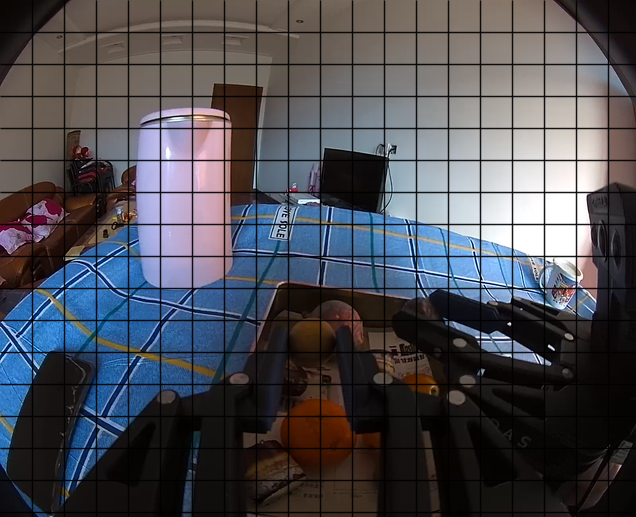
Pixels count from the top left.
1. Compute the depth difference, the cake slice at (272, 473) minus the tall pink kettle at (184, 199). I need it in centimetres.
approximately -14.5 centimeters
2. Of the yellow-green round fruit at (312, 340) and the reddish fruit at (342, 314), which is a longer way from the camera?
the reddish fruit
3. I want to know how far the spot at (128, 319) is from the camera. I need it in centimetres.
approximately 20.7 centimeters
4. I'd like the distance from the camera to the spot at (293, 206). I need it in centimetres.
approximately 44.6 centimeters
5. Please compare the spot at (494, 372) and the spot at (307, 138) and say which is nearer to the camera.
the spot at (494, 372)
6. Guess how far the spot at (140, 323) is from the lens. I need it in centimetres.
approximately 20.5 centimeters
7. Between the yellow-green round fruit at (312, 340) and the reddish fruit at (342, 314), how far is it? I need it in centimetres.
approximately 8.3 centimeters
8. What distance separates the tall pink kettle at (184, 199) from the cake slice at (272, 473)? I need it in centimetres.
approximately 26.3 centimeters
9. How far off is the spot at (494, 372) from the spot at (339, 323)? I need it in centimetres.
approximately 12.9 centimeters
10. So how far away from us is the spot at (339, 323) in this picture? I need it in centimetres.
approximately 19.1 centimeters
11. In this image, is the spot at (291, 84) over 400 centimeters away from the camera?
nope
